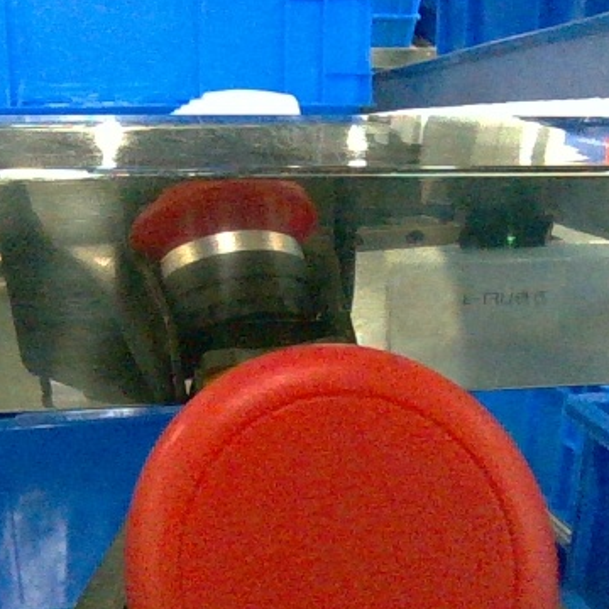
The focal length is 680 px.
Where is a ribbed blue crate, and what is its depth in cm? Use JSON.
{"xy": [90, 0], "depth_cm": 49.0}
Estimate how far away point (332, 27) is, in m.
0.517
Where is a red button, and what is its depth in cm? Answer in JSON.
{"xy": [344, 533], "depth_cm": 6.2}
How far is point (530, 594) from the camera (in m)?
0.060
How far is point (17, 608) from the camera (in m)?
0.563
